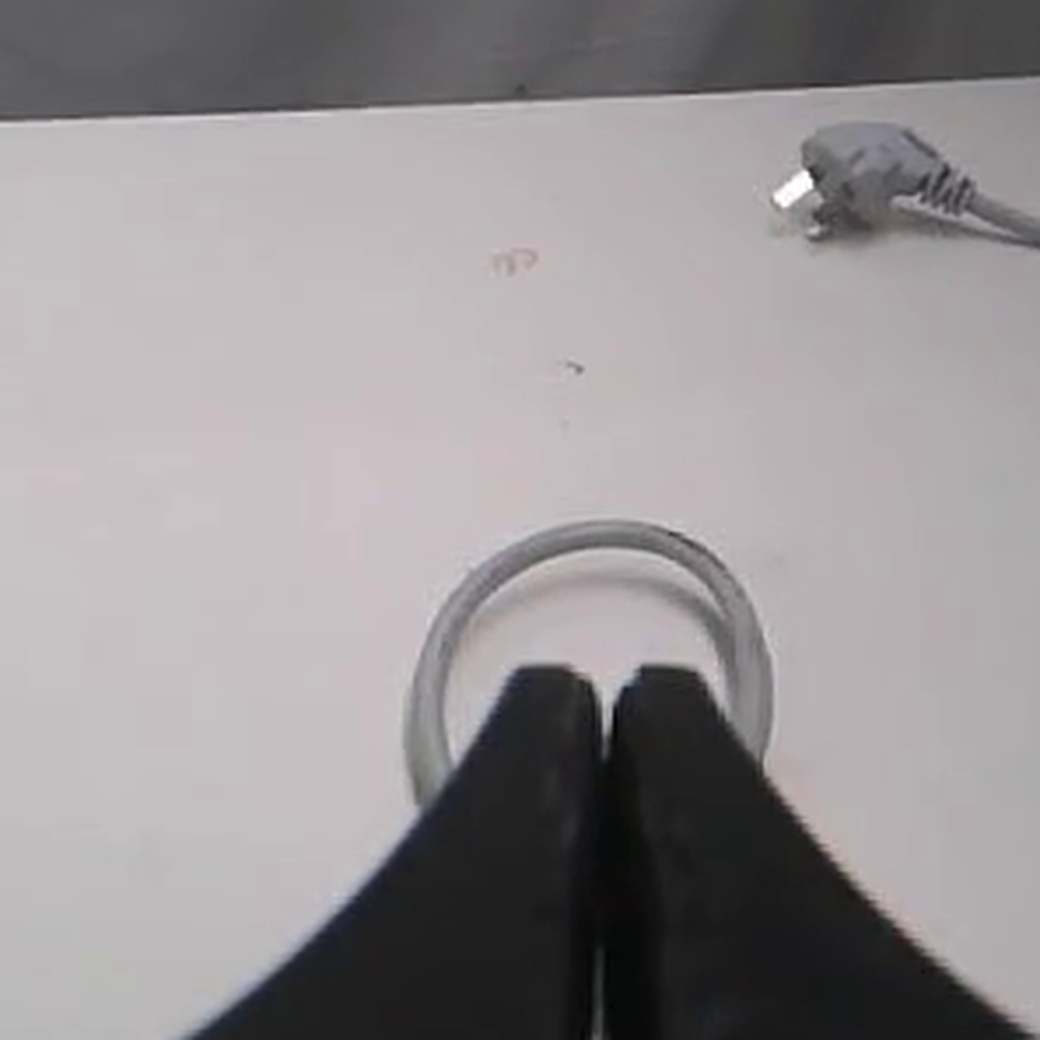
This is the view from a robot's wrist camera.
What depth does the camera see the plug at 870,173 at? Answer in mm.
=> It's roughly 575mm from the lens.
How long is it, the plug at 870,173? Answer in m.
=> It's about 0.059m long.
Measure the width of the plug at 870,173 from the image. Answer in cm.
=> I'd say 3.4cm.
